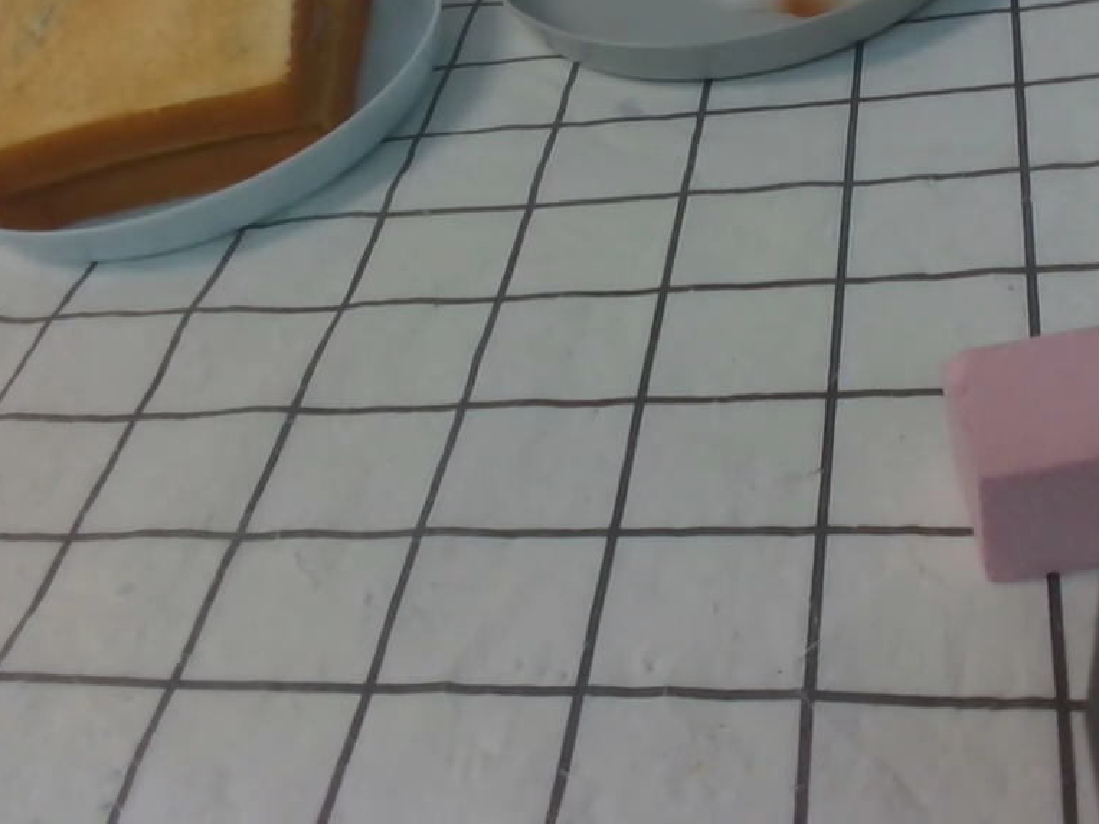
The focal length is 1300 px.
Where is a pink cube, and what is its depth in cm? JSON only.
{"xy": [1057, 437], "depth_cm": 25.0}
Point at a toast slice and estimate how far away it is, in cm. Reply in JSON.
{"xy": [141, 62], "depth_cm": 42.0}
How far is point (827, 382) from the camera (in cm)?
32.0
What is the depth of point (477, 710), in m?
0.276
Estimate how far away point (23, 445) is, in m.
0.365
